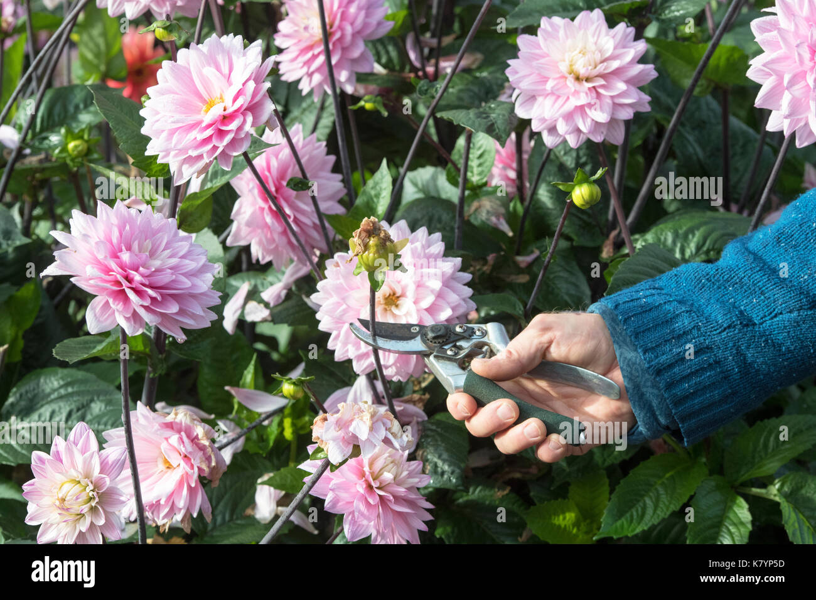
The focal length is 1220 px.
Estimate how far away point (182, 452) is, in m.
0.897
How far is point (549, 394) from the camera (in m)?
0.979
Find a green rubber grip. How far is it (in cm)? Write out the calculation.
Pixel: (525, 408)
Edges: (465, 380), (579, 434)
Apparent size = √((579 - 465)² + (434 - 380)²) = 126 px
True size ≈ 9.4 cm
Depth = focal length × true size / apparent size = 1220 × 9.4 / 126 = 91.0 cm
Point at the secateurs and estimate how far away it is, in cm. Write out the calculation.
Pixel: (482, 344)
Edges: (350, 324), (617, 398)
Apparent size = √((617 - 350)² + (398 - 324)²) = 277 px
True size ≈ 20.6 cm
Depth = focal length × true size / apparent size = 1220 × 20.6 / 277 = 90.7 cm
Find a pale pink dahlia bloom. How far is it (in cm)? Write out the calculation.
Pixel: (136, 271)
Edges: (51, 232), (214, 315)
Apparent size = √((214 - 51)² + (315 - 232)²) = 183 px
True size ≈ 12.6 cm
Depth = focal length × true size / apparent size = 1220 × 12.6 / 183 = 84.0 cm
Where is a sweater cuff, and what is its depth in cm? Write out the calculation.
Pixel: (637, 382)
Edges: (600, 302), (658, 436)
Apparent size = √((658 - 600)² + (436 - 302)²) = 146 px
True size ≈ 11.1 cm
Depth = focal length × true size / apparent size = 1220 × 11.1 / 146 = 92.8 cm
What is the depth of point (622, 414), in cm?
96.6
